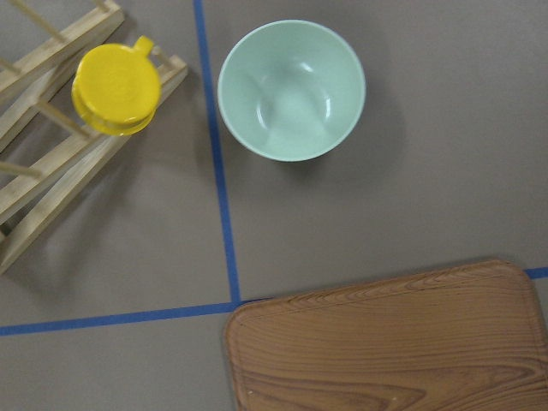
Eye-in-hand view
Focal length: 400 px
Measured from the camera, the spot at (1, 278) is 438 mm away.
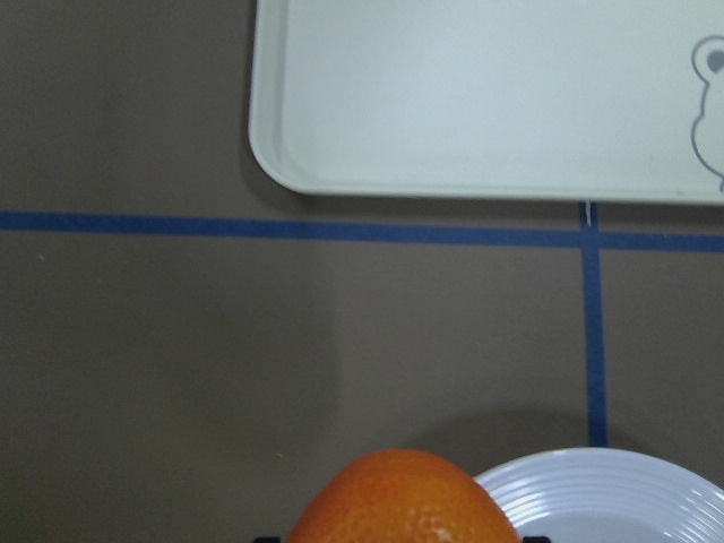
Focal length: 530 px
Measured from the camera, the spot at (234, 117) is 288 mm away.
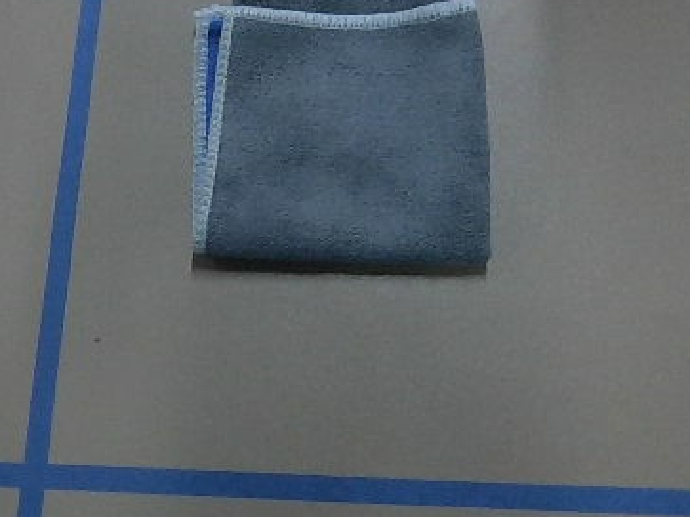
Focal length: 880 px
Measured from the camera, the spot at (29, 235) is 376 mm away.
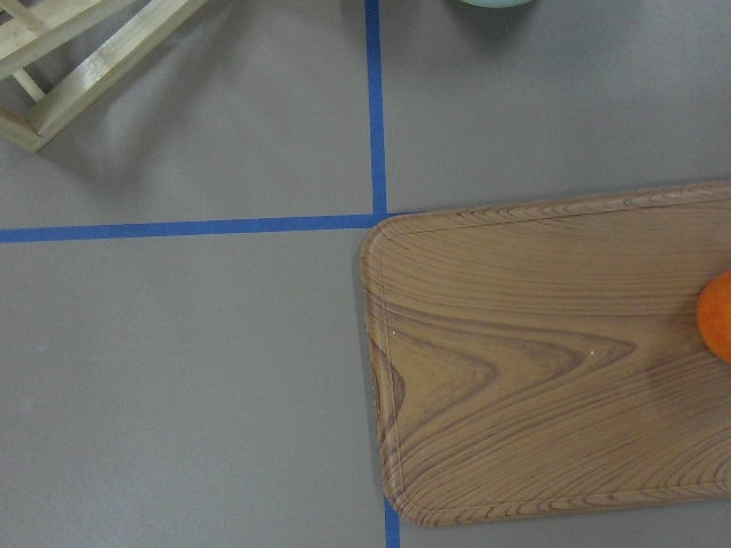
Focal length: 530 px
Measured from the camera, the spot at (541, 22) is 390 mm away.
